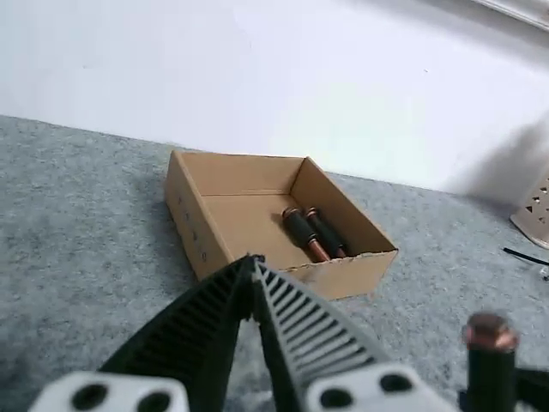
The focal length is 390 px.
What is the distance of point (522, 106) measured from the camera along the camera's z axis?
1.731 feet

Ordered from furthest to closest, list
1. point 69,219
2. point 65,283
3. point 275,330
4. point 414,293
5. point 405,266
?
point 405,266 → point 414,293 → point 69,219 → point 65,283 → point 275,330

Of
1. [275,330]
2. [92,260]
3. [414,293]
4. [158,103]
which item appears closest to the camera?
[275,330]

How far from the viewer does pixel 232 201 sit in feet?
1.273

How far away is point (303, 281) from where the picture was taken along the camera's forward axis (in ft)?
0.896

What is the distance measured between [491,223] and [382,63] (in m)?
0.271

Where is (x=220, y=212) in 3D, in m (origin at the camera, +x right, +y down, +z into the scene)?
(-0.051, 0.006, 0.367)

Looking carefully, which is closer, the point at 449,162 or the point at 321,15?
the point at 321,15

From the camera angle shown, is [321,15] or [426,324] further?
[321,15]

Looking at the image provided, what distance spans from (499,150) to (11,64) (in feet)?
2.021

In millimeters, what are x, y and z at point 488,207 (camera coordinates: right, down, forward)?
(322, 2, 587)

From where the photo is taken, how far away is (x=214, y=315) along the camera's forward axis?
101 millimetres

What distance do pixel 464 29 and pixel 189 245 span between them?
15.73 inches

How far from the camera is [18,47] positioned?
0.372 metres

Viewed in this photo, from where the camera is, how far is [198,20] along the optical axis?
390 mm

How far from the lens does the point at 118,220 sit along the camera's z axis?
32.0 cm

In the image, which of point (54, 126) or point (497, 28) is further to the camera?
point (497, 28)

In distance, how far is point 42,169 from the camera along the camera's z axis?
345 mm

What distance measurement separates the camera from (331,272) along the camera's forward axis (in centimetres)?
28.2

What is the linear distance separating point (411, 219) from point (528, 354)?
0.625ft

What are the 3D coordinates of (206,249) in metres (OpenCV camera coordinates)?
(-0.048, 0.031, 0.272)

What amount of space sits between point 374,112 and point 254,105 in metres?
0.154

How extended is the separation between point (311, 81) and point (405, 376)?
41.5 centimetres
